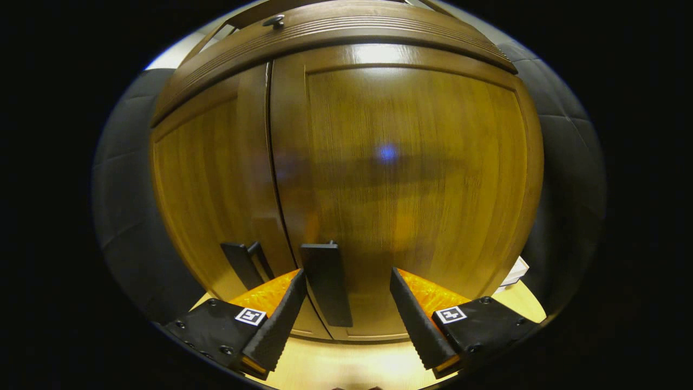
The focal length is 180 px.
[INFO] the spot at pixel (330, 134) depth value: 11.4 centimeters
[INFO] the spot at pixel (262, 96) / the spot at pixel (246, 129) distance: 3.5 centimeters
[INFO] the spot at pixel (405, 282) to the spot at pixel (330, 134) dist: 13.7 centimeters
[INFO] sensor-to-spot at pixel (394, 151) distance: 11.4 centimeters
[INFO] the spot at pixel (312, 196) depth value: 13.1 centimeters
